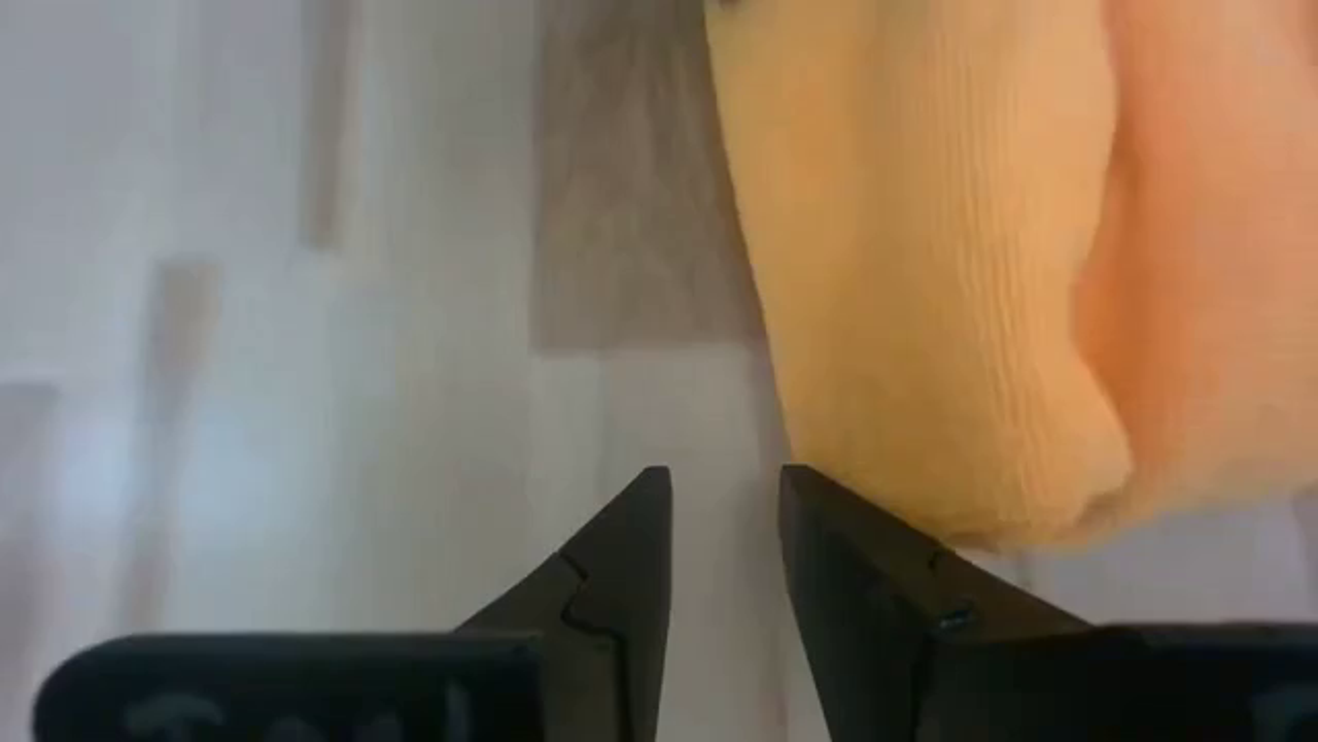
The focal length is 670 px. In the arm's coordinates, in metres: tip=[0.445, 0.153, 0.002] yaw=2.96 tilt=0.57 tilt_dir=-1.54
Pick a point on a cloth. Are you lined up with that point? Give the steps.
Cloth: pixel (1022, 163)
Where the gripper would land: (729, 489)
Offset right in the image ≈ 0.046 m
Offset up in the image ≈ 0.047 m
Image right, in the arm's axes = (cos(yaw), sin(yaw)) = (cos(2.96), sin(2.96)) = (-0.984, 0.181)
Image up, in the arm's axes = (-sin(yaw), cos(yaw)) = (-0.181, -0.984)
Move = offset right × image right + offset up × image up = 0.046 × (-0.984, 0.181) + 0.047 × (-0.181, -0.984) = (-0.054, -0.038) m
Target = tip + move = (0.445, 0.153) + (-0.054, -0.038) = (0.391, 0.115) m
Length of the move = √((-0.054)² + (-0.038)²) = 0.066 m
Lined up (within 0.02 m)? 0.066 ≥ 0.02, so no
